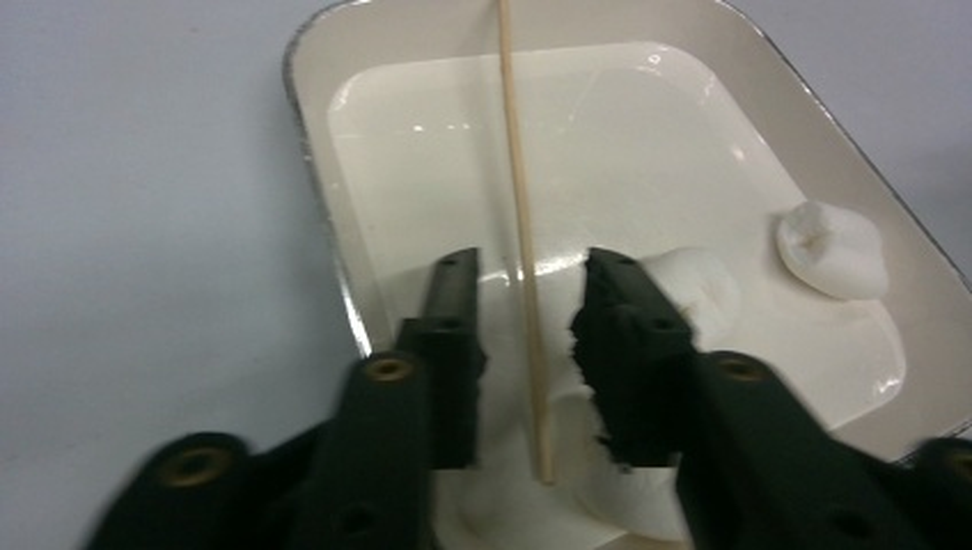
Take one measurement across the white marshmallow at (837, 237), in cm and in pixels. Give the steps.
Physical size ≈ 2.4 cm
Edges: (823, 291), (846, 209)
Size in the image = √((846 − 823)² + (291 − 209)²) = 85 px
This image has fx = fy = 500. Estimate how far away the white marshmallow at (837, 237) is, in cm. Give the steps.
Depth = focal length × physical size ÷ size in the image = 500 × 2.4 ÷ 85 = 14.1 cm
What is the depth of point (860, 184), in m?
0.144
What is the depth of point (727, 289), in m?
0.112
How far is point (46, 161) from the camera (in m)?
0.116
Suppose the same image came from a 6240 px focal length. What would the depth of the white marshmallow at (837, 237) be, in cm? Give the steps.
Depth = focal length × physical size ÷ size in the image = 6240 × 2.4 ÷ 85 = 176.2 cm
